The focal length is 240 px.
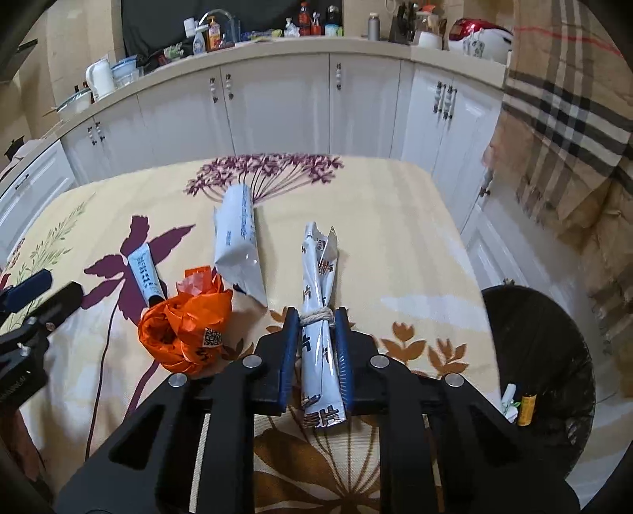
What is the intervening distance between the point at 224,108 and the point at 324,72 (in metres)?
0.44

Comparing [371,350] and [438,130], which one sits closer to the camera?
[371,350]

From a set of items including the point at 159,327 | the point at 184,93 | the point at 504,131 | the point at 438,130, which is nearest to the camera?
the point at 159,327

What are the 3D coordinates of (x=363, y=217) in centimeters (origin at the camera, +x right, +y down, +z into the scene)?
(3.6, -3.0, 19.0)

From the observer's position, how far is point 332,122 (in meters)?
0.95

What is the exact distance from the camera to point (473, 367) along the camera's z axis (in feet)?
0.35

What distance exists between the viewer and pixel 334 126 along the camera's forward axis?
96.1 centimetres

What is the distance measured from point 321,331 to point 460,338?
83mm

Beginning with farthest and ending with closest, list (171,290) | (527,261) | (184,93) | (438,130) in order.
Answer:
(184,93)
(438,130)
(527,261)
(171,290)

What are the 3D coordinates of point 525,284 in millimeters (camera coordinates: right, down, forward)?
(455, 65, 387)

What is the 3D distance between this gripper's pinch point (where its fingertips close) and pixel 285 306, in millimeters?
24

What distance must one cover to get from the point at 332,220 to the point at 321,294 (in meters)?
0.08

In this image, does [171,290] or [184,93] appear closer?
[171,290]

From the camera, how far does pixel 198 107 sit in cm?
82.2

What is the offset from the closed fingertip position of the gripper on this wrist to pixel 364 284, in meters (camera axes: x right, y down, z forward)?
(0.028, -0.019, 0.020)

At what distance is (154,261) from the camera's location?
0.550 ft

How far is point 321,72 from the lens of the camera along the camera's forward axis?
0.77 metres

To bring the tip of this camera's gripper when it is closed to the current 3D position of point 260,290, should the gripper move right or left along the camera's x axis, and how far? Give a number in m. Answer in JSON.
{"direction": "left", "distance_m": 0.034}

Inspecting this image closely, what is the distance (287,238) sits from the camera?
0.18 metres

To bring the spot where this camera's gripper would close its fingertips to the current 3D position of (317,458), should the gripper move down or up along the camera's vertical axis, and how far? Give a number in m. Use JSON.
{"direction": "down", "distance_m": 0.059}

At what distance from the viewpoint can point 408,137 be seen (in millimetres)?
953

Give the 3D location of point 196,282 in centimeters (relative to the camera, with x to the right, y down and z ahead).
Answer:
(-6.0, 1.4, 11.0)

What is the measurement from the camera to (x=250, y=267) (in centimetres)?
13.6

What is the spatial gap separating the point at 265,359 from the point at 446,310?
11.1 cm

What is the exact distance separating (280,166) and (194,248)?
5.09 inches

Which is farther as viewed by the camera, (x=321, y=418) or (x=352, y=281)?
(x=352, y=281)

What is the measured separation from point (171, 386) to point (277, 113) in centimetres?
106.4
